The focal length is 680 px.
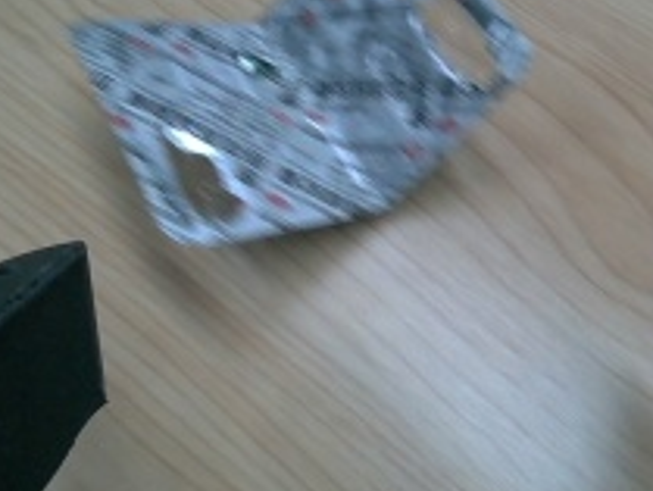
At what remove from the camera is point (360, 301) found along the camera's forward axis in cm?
13.0

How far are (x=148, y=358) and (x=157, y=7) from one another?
0.089 meters

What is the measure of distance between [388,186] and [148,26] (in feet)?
0.199

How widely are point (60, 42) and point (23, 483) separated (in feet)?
0.404

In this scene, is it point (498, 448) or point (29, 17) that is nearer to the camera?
point (498, 448)

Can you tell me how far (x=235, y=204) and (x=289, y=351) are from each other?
0.029 m

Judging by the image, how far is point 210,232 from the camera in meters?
0.118

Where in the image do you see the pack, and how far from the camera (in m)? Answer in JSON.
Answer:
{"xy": [310, 98], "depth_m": 0.146}

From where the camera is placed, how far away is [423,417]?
0.120 m

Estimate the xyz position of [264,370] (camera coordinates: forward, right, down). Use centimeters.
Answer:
(12.6, -1.1, 2.3)

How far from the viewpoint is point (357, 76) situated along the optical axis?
139 millimetres

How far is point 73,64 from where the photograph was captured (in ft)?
0.533

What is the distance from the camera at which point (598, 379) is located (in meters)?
0.120

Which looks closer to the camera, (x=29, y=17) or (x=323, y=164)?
(x=323, y=164)

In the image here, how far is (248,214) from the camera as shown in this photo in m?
0.121

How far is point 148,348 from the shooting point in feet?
0.427

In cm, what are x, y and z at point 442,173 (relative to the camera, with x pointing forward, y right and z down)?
(14.1, 2.4, -1.5)

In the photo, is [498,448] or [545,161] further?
[545,161]
